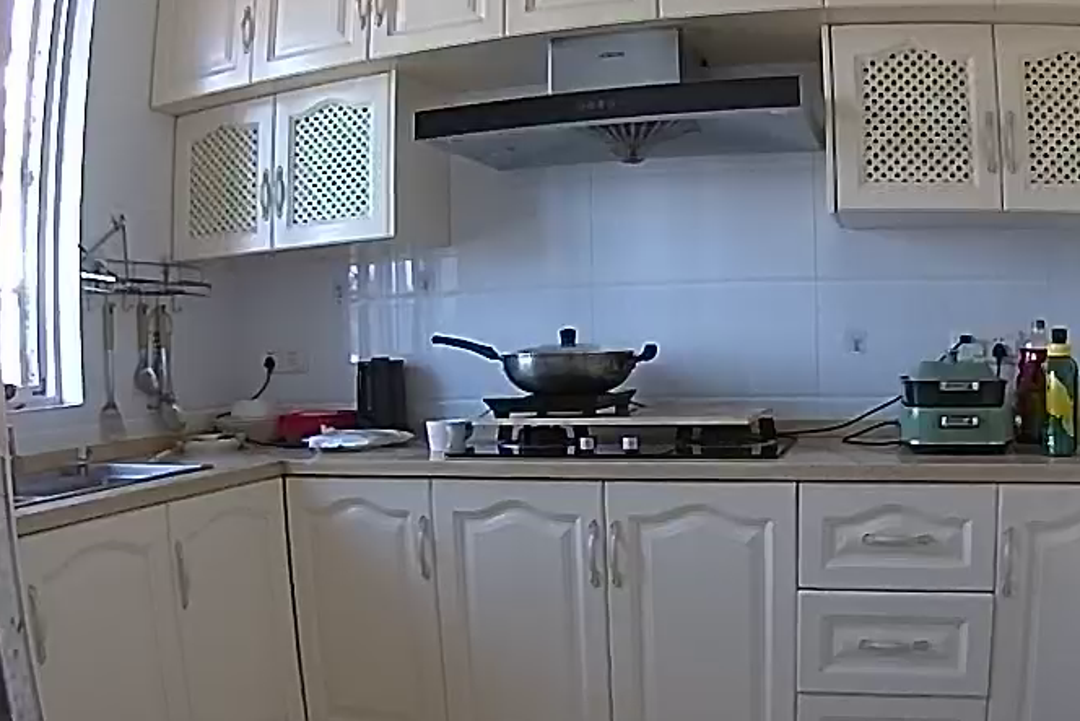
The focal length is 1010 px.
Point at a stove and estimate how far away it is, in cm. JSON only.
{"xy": [526, 423], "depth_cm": 226.0}
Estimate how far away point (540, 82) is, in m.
2.385
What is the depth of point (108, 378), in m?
2.321
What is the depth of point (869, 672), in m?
2.000
